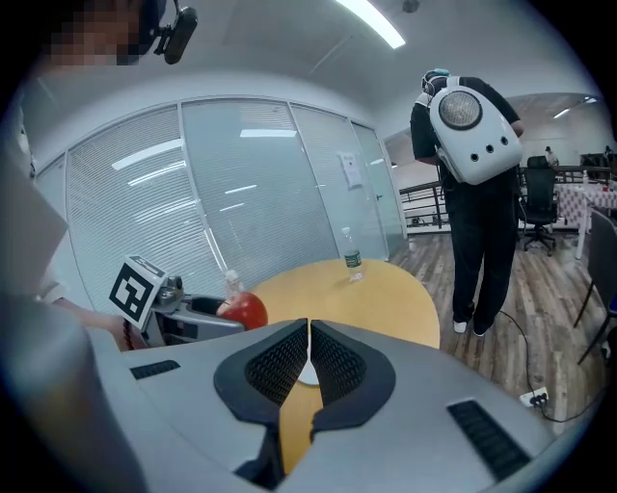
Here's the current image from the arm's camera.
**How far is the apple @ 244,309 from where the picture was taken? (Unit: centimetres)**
17.9 centimeters

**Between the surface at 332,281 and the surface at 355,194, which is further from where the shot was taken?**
the surface at 355,194

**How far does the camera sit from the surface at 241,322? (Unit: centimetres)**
16.9 centimeters

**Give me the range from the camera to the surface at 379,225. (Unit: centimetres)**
206.1 centimeters

